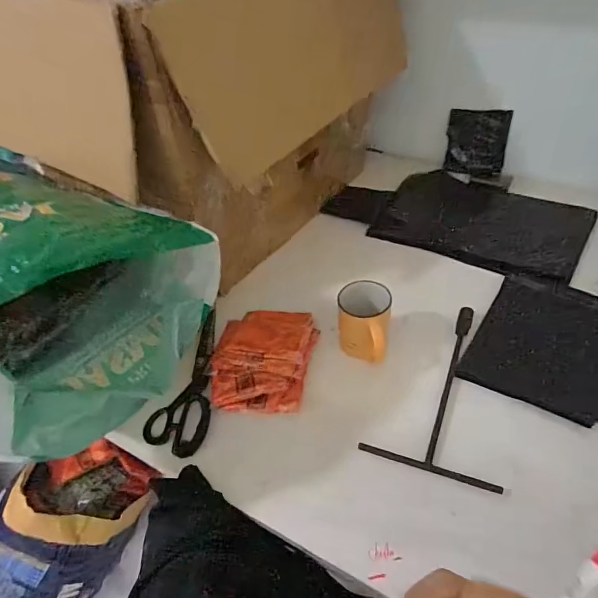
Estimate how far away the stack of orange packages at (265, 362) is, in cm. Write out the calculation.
Edge pixels: (211, 358), (311, 357)
Real size across the line of sight ~ 15.2 cm
Apparent size = sqrt((311 - 211)**2 + (358 - 357)**2) = 100 px
Focal length ~ 430 px
Distance from the camera = focal length * real size / apparent size = 430 * 15.2 / 100 = 65.4 cm
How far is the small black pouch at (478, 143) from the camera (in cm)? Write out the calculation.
Edge pixels: (446, 142), (507, 142)
Real size across the line of sight ~ 13.5 cm
Apparent size = 507 - 446 = 61 px
Distance from the camera = focal length * real size / apparent size = 430 * 13.5 / 61 = 95.2 cm
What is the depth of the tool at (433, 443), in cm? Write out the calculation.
Edge pixels: (465, 306), (465, 485)
Real size across the line of sight ~ 26.0 cm
Apparent size = 485 - 306 = 179 px
Distance from the camera = focal length * real size / apparent size = 430 * 26.0 / 179 = 62.5 cm
